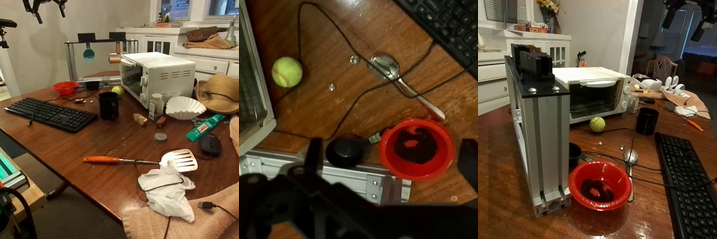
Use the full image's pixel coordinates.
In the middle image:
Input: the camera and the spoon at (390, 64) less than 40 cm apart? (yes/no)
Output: no
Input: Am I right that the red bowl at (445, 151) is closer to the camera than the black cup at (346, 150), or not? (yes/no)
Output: yes
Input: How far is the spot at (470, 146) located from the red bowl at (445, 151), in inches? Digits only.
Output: 15.6
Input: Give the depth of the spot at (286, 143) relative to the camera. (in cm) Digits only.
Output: 63.9
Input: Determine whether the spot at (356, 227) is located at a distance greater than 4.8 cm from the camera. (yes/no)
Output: yes
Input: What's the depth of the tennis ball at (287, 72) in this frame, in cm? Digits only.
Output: 50.2
